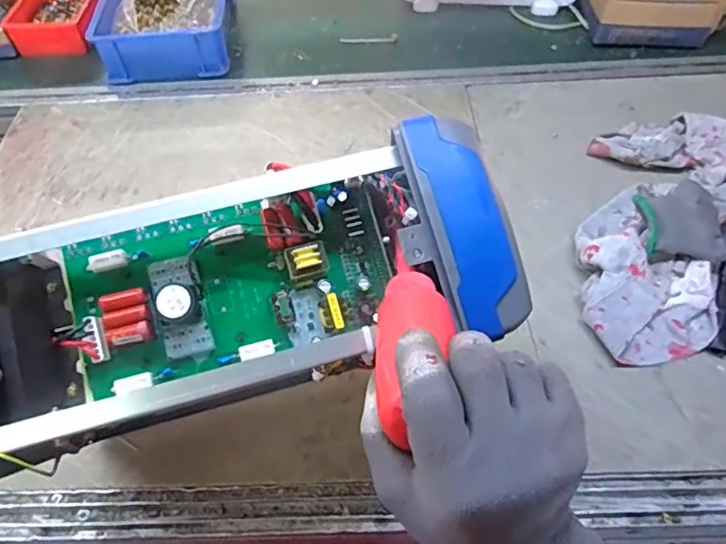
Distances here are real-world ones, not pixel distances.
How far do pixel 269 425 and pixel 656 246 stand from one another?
457 millimetres

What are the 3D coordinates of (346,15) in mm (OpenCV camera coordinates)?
(-32, -482, 1038)

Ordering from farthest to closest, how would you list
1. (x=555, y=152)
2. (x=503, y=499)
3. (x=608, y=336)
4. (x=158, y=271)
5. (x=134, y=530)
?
(x=555, y=152), (x=608, y=336), (x=134, y=530), (x=158, y=271), (x=503, y=499)

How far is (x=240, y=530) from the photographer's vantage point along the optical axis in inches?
19.16

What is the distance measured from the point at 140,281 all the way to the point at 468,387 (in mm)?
240

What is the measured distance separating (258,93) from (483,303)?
678mm

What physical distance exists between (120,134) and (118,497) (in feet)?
1.795

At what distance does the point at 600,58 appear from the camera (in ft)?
3.114

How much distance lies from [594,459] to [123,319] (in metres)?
0.428

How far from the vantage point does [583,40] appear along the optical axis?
97.8 cm

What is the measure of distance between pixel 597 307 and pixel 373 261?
1.031ft

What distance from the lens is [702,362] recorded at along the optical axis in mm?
581

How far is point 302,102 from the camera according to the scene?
0.869m

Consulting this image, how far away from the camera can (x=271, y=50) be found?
967 millimetres

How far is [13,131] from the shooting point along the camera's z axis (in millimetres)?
842

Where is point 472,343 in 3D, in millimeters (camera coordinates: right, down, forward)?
(48, 32, 248)

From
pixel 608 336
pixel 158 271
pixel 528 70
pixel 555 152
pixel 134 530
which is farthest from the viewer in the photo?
pixel 528 70

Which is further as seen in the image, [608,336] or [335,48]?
[335,48]

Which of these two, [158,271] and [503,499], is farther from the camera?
[158,271]

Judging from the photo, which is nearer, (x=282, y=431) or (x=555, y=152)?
(x=282, y=431)

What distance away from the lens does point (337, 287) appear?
1.259 ft

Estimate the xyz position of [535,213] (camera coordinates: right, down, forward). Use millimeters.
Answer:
(217, -74, 714)

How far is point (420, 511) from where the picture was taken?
0.252 meters
